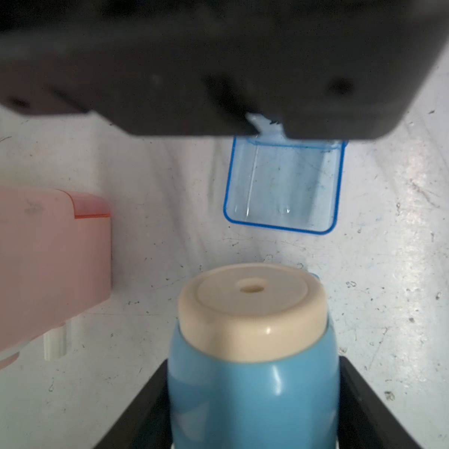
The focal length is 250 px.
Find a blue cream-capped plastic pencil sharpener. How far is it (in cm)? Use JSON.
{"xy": [253, 400], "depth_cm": 6.0}
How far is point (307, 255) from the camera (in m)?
0.142
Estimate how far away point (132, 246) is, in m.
0.157
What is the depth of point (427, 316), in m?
0.135
